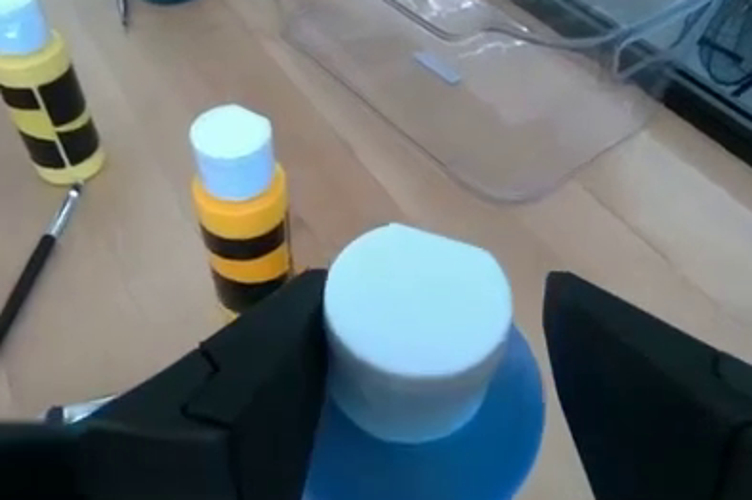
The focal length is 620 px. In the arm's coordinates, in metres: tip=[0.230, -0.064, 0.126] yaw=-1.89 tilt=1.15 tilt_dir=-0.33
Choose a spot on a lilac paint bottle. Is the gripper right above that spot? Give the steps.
Lilac paint bottle: at (418, 407)
Where the gripper would land: (446, 296)
Error right in the image ≈ -0.007 m
Error up in the image ≈ -0.024 m
Image right, in the arm's axes = (cos(yaw), sin(yaw)) = (cos(-1.89), sin(-1.89)) = (-0.314, -0.949)
Image up, in the arm's axes = (-sin(yaw), cos(yaw)) = (0.949, -0.314)
Move = error right × image right + error up × image up = -0.007 × (-0.314, -0.949) + (-0.024) × (0.949, -0.314) = (-0.021, 0.014) m
Target = tip + move = (0.230, -0.064) + (-0.021, 0.014) = (0.209, -0.050) m
Length of the move = √((-0.021)² + 0.014²) = 0.025 m
Lined up (within 0.02 m)? 0.025 ≥ 0.02, so no
